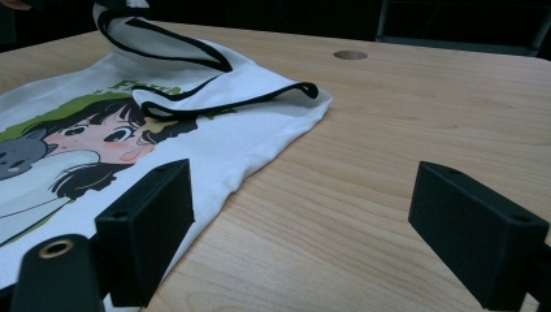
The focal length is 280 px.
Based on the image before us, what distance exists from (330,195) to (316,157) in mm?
41

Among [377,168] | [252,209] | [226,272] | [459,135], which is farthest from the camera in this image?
[459,135]

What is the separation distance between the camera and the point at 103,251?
6.3 cm

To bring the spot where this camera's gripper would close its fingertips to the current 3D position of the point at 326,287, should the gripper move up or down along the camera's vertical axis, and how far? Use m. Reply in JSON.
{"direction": "down", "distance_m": 0.053}

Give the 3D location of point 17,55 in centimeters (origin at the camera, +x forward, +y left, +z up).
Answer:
(47.2, 43.3, 17.1)

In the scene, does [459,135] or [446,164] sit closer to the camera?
[446,164]

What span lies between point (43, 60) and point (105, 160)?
365 millimetres

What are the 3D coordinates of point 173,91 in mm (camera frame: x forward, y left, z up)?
(317, 114, 73)

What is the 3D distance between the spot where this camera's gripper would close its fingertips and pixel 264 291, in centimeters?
5.9

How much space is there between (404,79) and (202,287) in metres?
0.314

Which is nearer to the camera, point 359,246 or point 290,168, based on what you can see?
point 359,246

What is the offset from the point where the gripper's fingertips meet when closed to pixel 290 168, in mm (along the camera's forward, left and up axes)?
(92, -3, 0)

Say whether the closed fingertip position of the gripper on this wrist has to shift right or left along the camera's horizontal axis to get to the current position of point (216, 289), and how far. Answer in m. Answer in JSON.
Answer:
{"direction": "left", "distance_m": 0.036}

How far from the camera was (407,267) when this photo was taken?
0.453ft

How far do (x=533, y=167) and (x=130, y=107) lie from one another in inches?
13.71

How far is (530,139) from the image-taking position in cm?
22.5

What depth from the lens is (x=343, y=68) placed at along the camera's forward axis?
1.220ft

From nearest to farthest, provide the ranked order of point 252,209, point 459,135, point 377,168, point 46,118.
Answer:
point 252,209
point 377,168
point 459,135
point 46,118

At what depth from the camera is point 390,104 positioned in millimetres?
282

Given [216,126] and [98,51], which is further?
[98,51]

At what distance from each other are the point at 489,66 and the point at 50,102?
1.730 feet

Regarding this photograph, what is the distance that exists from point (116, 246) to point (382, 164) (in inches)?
7.21

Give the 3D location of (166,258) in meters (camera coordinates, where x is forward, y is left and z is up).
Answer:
(0.078, 0.030, -0.028)

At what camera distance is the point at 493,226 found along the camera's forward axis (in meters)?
0.067

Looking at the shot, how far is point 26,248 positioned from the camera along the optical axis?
0.151 metres

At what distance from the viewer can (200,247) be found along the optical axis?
0.496 feet

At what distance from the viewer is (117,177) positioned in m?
0.197
